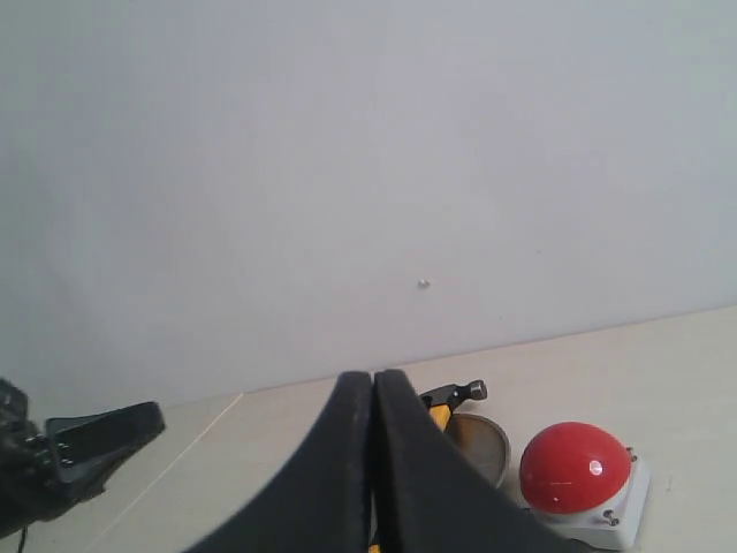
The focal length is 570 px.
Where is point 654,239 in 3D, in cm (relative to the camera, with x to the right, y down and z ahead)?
(33.0, -1.9, 65.6)

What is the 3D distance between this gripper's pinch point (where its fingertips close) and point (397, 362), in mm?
812

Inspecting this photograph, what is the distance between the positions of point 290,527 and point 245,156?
812 millimetres

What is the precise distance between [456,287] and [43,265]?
34.34 inches

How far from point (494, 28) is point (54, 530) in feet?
3.46

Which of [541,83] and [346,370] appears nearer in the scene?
[541,83]

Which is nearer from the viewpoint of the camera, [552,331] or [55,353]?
[552,331]

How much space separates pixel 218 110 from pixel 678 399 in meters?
0.68

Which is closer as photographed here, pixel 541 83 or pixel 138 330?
pixel 541 83

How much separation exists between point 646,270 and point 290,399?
2.057ft

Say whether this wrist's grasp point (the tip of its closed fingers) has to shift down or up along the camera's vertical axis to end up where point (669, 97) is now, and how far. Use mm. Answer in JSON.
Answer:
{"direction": "up", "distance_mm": 195}

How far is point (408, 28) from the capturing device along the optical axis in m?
0.66

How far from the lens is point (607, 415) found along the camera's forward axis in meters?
0.58

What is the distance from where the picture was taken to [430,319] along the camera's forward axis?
2.794 feet

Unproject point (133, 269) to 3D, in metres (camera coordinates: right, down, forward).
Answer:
(-0.436, 0.026, 1.065)

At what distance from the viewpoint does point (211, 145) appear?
2.805 ft

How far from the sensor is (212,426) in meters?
1.07

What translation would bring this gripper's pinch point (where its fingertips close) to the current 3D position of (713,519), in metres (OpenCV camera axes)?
(0.256, 0.162, 0.304)

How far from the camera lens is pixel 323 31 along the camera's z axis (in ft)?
2.30

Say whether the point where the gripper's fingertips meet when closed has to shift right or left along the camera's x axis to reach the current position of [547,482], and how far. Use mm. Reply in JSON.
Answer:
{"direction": "right", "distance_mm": 142}

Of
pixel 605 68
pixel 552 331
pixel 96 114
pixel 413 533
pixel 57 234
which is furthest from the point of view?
pixel 57 234

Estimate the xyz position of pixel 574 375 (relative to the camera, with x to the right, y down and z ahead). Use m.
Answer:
(0.244, 0.141, 0.671)

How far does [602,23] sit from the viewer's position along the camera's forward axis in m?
0.58

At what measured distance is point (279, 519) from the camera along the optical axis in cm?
6.7

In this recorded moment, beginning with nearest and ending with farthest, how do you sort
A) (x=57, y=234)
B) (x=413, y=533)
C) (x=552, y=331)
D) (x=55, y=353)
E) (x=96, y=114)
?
(x=413, y=533), (x=552, y=331), (x=96, y=114), (x=57, y=234), (x=55, y=353)

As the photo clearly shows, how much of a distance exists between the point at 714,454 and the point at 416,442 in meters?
0.50

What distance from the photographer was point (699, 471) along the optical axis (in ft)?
1.53
